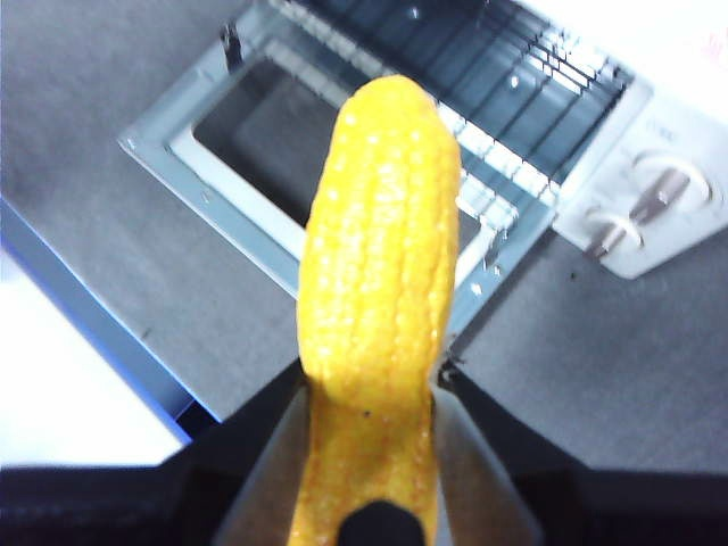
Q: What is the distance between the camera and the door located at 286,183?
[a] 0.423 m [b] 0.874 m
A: a
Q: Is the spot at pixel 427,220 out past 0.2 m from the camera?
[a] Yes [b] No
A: b
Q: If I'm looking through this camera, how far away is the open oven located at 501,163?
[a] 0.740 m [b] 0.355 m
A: b
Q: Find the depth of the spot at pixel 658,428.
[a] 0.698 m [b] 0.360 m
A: b
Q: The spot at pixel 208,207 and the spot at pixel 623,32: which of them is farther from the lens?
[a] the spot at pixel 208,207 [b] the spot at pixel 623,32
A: a
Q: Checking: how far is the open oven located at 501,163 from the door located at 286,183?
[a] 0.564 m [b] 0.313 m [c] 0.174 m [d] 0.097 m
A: c
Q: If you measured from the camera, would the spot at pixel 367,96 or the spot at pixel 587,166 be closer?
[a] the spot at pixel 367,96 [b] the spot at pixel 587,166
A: a
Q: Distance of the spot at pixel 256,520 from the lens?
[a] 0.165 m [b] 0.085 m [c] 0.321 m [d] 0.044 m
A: b
